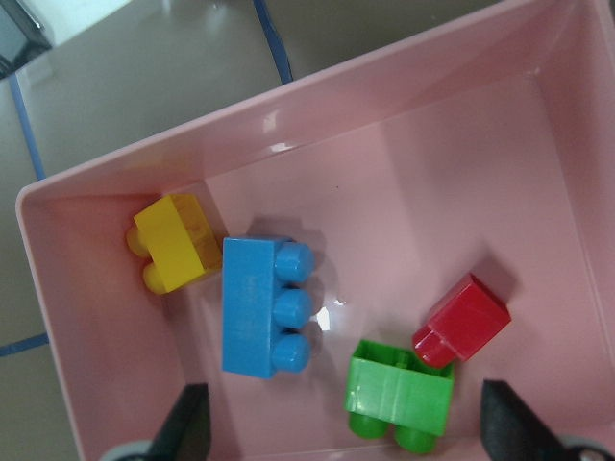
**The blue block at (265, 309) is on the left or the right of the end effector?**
left

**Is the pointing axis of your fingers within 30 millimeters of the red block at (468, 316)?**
nope

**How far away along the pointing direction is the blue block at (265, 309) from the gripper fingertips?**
approx. 13.8 centimeters

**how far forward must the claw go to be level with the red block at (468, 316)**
approx. 10.0 centimeters

